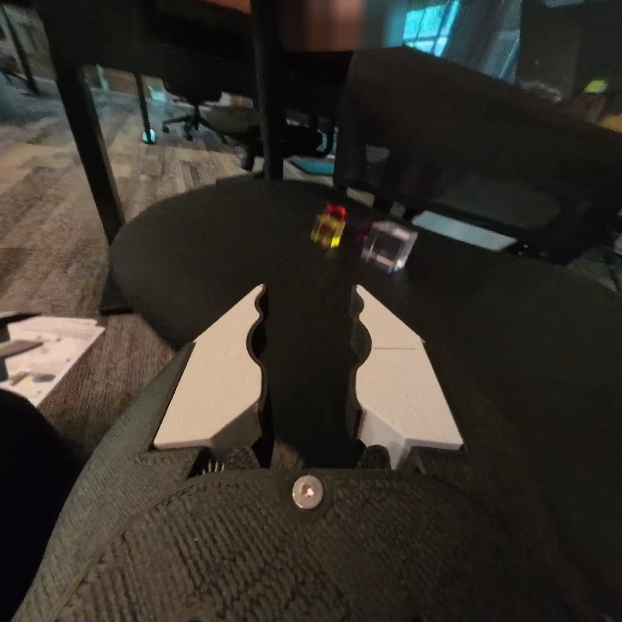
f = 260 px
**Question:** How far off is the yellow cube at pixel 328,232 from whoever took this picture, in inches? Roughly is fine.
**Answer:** It's about 12 inches away.

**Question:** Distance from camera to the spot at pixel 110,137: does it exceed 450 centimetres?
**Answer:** Nope

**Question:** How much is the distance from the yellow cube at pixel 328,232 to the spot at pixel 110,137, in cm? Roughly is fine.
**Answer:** They're about 306 centimetres apart.

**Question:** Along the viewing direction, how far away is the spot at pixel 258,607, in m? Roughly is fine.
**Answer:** Somewhere near 0.04 metres.

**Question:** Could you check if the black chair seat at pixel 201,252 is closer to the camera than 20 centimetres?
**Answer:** Nope

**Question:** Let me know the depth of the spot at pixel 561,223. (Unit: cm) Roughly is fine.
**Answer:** Around 42 centimetres.

